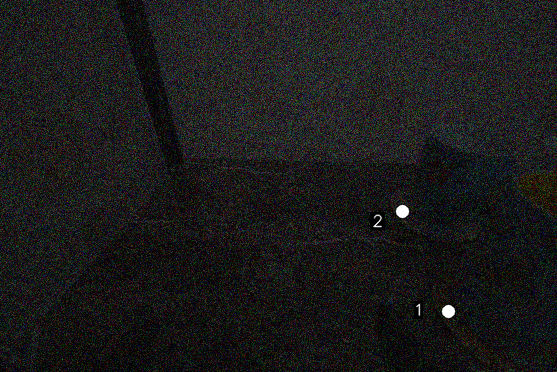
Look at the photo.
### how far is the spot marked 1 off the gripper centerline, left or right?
Just about 6.6 in to the right.

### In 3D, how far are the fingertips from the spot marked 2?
About 11.5 in from the spot marked 2.

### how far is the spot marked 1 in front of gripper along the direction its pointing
The spot marked 1 is 2.9 in ahead.

